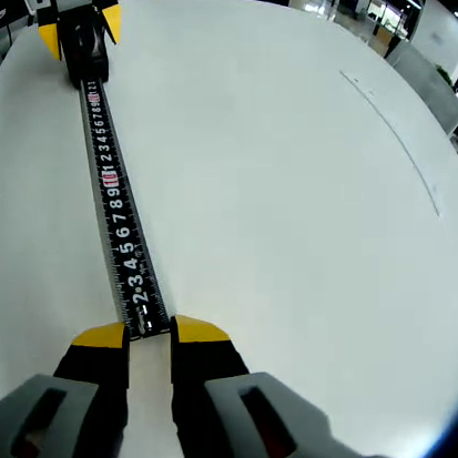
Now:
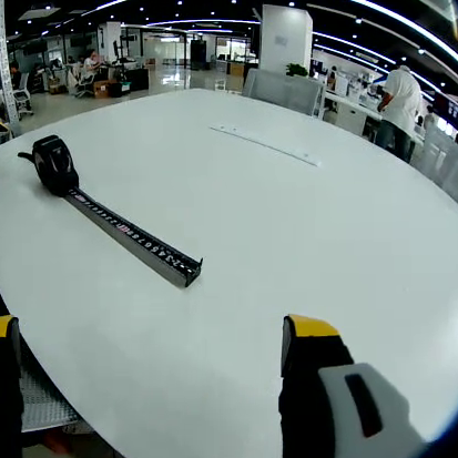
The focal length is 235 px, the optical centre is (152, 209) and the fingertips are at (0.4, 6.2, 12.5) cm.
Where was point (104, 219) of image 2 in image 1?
[97, 147]
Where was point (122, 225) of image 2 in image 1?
[112, 171]
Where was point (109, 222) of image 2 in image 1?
[98, 155]
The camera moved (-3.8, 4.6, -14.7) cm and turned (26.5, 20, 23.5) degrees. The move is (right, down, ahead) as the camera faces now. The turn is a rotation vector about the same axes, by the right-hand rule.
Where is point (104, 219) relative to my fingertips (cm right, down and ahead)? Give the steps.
In image 1: (97, 147)
Lens distortion: small
Corrected for the turn = (97, 147) rotated by (-26.5, -20, -23.5) degrees = (-3, 307)
Parallax in x = -3 - 104 = -107 px
Pixels from centre = -3 - 152 = -155 px
Depth = (focal length * move right - pixels from centre * move ahead) / parallax = (235 * (-3.8) - (-155) * (-14.7)) / (-107) = (-893 - 2278.5) / (-107) = -3171.5 / (-107) = 29.6 cm
Right of the camera = (x - centre x) * depth / focal length = (104 - 152) * 29.6 / 235 = -6.0 cm
Down from the camera = (y - centre y) * depth / focal length = (219 - 209) * 29.6 / 235 = 1.3 cm
From the fingertips = (right, down, depth) - fingertips = (-6.0, 1.3, 29.6) - (0.4, 6.2, 12.5) = (-6.4, -4.9, 17.1) cm
If I closed now, would that point be between the fingertips? no
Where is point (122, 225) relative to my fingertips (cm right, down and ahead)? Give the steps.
In image 1: (112, 171)
Lens distortion: small
Corrected for the turn = (112, 171) rotated by (-26.5, -20, -23.5) degrees = (24, 326)
Parallax in y = 326 - 225 = 101 px
Pixels from centre = 326 - 209 = 117 px
Depth = (focal length * move down - pixels from centre * move ahead) / parallax = (235 * 4.6 - 117 * (-14.7)) / 101 = (1081 - (-1719.9)) / 101 = 2800.9 / 101 = 27.7 cm
Right of the camera = (x - centre x) * depth / focal length = (122 - 152) * 27.7 / 235 = -3.5 cm
Down from the camera = (y - centre y) * depth / focal length = (225 - 209) * 27.7 / 235 = 1.9 cm
From the fingertips = (right, down, depth) - fingertips = (-3.5, 1.9, 27.7) - (0.4, 6.2, 12.5) = (-3.9, -4.3, 15.2) cm
If I closed now, would that point be between the fingertips? no
